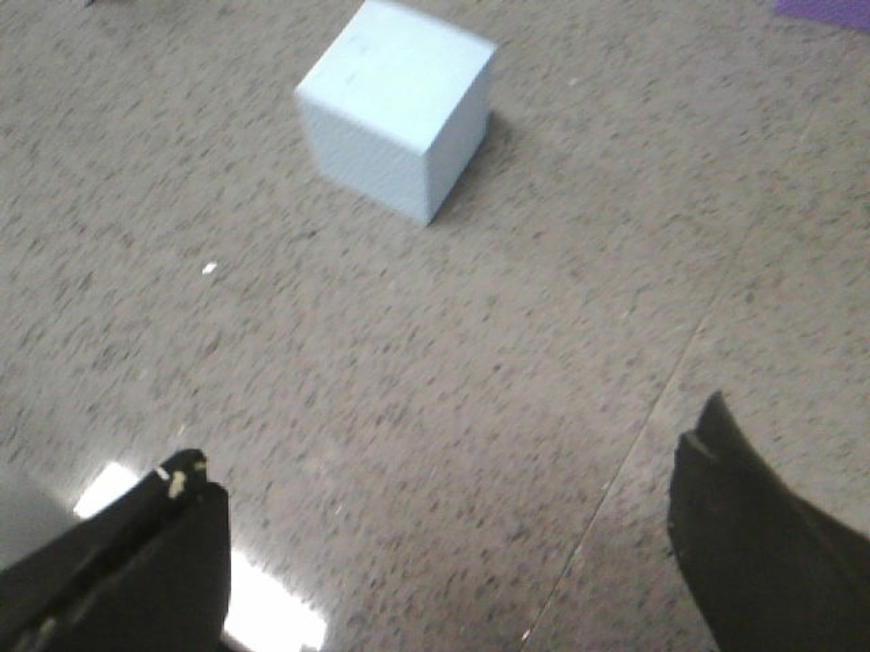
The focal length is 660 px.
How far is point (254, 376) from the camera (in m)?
0.272
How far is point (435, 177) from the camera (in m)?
0.276
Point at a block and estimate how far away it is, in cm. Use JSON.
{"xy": [394, 101], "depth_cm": 25.9}
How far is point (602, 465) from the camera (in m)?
0.258
